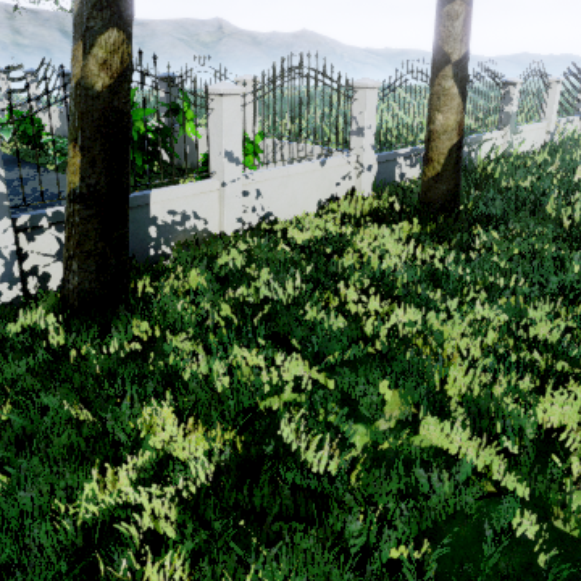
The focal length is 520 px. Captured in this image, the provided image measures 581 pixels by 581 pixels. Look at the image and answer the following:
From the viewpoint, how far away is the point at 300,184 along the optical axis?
28.8 feet

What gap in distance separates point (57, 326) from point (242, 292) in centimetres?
189

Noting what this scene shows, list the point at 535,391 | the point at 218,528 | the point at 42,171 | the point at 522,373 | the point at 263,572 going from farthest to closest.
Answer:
the point at 42,171
the point at 522,373
the point at 535,391
the point at 218,528
the point at 263,572

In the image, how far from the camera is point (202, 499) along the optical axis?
3.30 m

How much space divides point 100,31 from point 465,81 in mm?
5267

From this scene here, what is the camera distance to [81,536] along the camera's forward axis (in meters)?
2.99

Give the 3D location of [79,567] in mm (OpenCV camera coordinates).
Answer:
(-1072, 1378, 2778)

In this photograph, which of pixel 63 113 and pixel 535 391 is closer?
pixel 535 391

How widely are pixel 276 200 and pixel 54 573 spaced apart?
6.46 meters

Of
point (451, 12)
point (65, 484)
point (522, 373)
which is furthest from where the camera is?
point (451, 12)

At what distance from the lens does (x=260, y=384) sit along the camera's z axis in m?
4.23

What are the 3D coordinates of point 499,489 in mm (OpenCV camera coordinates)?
(1457, 1359, 3892)

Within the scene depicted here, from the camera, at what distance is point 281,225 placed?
8.09 meters

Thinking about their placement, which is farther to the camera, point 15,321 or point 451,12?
point 451,12

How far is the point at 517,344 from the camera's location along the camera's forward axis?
5.19 meters

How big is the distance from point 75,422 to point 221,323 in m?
1.65

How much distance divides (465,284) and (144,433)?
13.9 ft

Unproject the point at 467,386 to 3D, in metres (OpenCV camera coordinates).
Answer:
(1.39, 0.72, 4.27)

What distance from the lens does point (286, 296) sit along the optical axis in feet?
19.1

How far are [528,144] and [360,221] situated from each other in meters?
9.64

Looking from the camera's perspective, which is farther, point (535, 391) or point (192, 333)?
point (192, 333)

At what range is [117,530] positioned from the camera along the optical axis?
3161 millimetres

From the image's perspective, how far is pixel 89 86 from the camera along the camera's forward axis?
4486 millimetres
